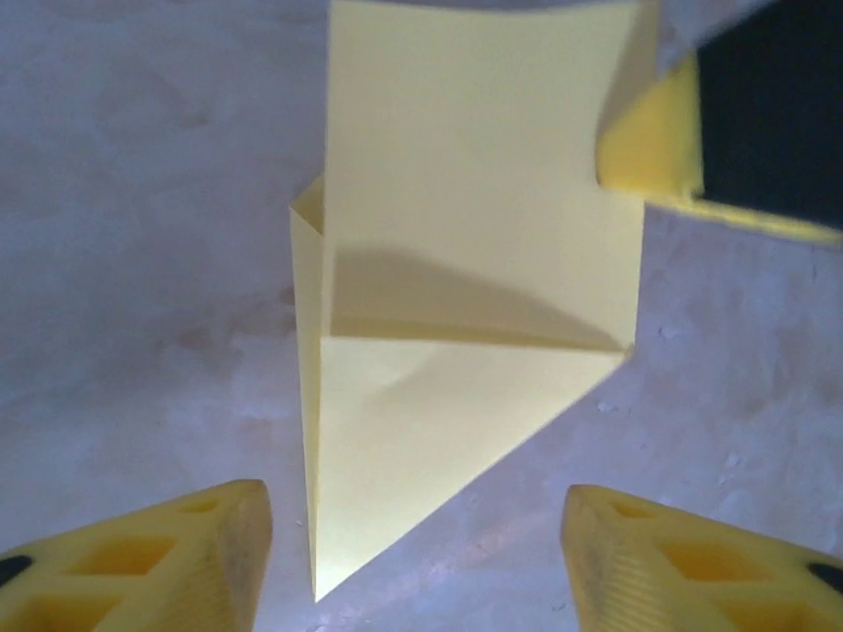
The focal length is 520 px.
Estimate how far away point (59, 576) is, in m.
0.06
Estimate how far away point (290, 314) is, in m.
0.19
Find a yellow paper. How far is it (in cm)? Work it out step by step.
Pixel: (466, 260)
Opposite edges: (296, 286), (635, 312)
Size in pixels = √((635 − 296)² + (312 − 286)²) = 340 px
Actual size ≈ 11.2 cm
Depth = focal length × actual size ÷ size in pixels = 520 × 11.2 ÷ 340 = 17.1 cm
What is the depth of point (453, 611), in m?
0.20
